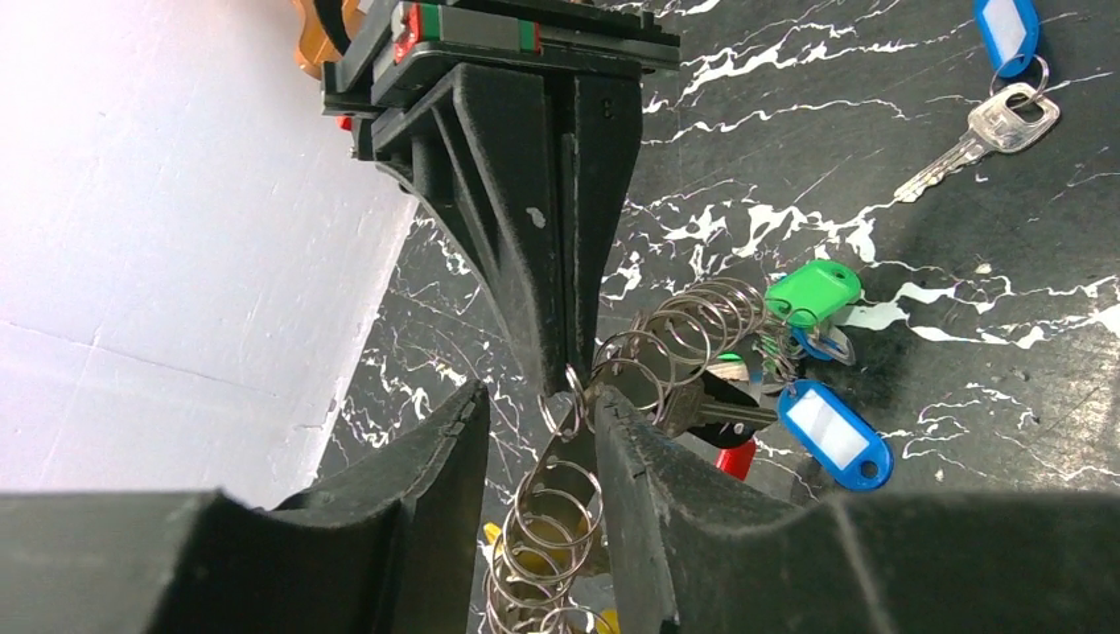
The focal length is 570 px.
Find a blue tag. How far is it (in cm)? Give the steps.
Pixel: (841, 441)
Opposite edges: (814, 455), (858, 415)
Size in pixels = √((858 - 814)² + (455 - 415)²) = 59 px
Physical size ≈ 2.1 cm
Distance = focal length × physical size / size in pixels = 570 × 2.1 / 59 = 20.3 cm
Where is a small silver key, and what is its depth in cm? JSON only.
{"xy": [1001, 132], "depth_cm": 20.0}
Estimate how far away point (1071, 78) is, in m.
0.19
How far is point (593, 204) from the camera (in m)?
0.14
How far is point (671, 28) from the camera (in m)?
0.38
